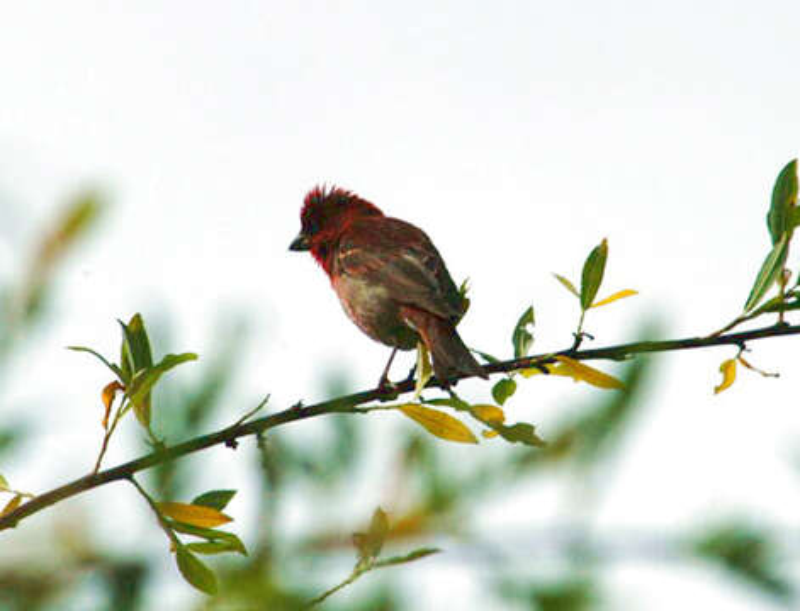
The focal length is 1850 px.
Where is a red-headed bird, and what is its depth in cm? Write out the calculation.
Location: (386, 279)
Edge pixels: (309, 192), (483, 377)
Size in pixels = √((483 − 309)² + (377 − 192)²) = 254 px
Actual size ≈ 12.5 cm
Depth = focal length × actual size / size in pixels = 1850 × 12.5 / 254 = 91.0 cm
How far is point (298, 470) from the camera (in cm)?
40.6
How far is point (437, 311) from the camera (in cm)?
82.7
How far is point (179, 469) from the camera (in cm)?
41.2
